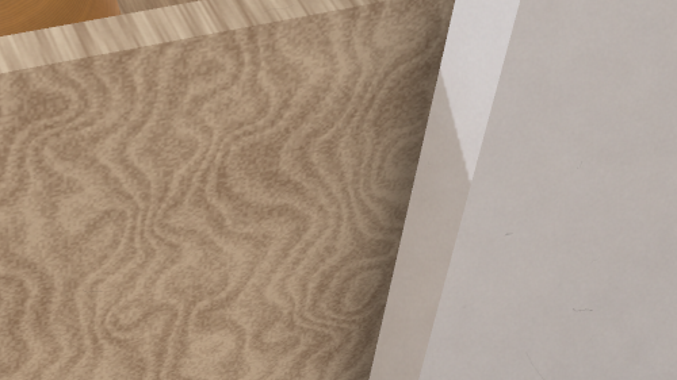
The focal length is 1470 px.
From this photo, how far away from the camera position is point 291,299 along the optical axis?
27.7 cm

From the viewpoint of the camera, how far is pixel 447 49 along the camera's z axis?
0.754 feet

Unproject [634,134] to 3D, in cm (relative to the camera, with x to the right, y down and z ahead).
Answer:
(4.8, -0.9, 24.1)

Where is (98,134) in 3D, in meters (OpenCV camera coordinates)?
(-0.037, -0.009, 0.226)

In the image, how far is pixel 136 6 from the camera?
1.347ft

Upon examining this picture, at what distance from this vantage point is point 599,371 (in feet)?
0.961

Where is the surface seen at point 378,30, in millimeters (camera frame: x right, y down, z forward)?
(6, -25, 236)

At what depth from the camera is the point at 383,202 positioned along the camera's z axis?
268mm

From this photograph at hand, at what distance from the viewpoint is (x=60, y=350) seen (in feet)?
0.850

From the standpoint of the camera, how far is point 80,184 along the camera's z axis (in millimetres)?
232

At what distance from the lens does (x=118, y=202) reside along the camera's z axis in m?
0.239

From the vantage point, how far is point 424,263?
25.4 cm
